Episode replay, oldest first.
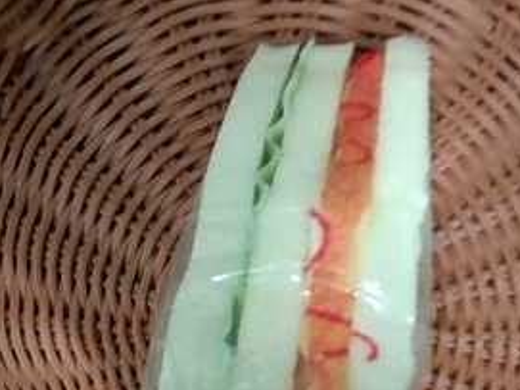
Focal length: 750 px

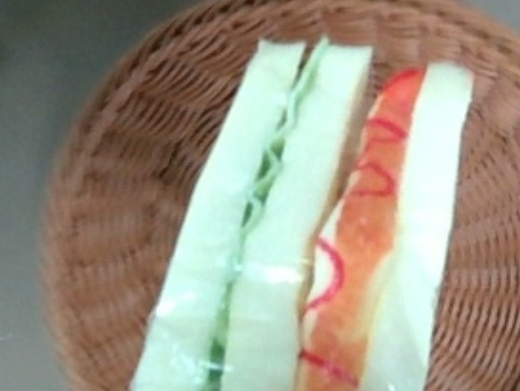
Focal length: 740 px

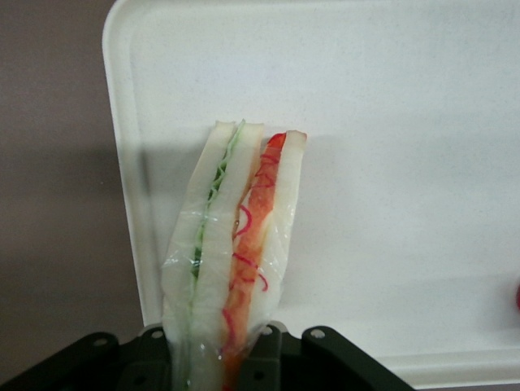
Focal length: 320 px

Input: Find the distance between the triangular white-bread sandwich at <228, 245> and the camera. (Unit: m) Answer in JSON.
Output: {"answer_m": 0.120}
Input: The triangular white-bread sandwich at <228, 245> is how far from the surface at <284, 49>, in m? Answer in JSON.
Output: {"answer_m": 0.127}
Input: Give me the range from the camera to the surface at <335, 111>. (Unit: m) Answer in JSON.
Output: {"answer_m": 0.193}
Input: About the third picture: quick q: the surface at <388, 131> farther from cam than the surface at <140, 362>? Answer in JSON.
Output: {"answer": true}
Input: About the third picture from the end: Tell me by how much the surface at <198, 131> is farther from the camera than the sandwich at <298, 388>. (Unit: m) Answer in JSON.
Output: {"answer_m": 0.090}
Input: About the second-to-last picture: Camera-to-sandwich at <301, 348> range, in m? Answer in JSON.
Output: {"answer_m": 0.122}
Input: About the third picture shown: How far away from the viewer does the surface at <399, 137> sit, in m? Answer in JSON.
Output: {"answer_m": 0.198}
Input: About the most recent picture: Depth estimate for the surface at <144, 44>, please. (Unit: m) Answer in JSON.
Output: {"answer_m": 0.182}
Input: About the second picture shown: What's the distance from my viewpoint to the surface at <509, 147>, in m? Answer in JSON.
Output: {"answer_m": 0.356}
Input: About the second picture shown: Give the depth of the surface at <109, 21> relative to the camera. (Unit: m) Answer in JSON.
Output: {"answer_m": 0.417}
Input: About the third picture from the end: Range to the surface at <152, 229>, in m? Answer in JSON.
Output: {"answer_m": 0.231}
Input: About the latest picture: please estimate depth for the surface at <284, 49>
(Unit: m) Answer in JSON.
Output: {"answer_m": 0.185}
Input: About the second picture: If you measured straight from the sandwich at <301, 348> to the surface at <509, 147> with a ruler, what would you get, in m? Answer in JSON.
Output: {"answer_m": 0.266}
